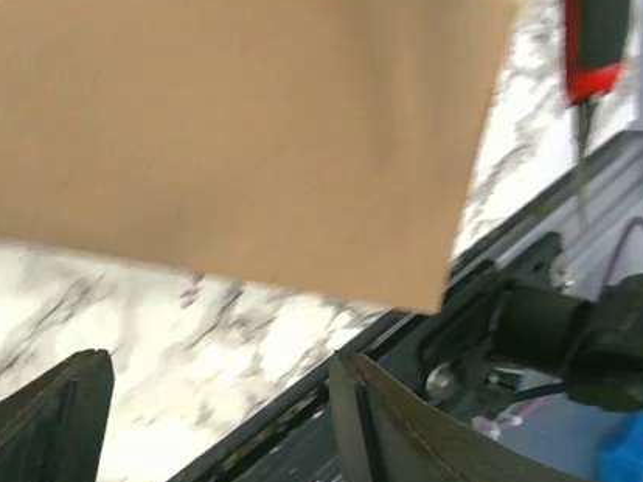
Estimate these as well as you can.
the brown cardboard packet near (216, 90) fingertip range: 98 mm
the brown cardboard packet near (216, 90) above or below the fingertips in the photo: above
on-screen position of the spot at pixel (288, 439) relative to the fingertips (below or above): below
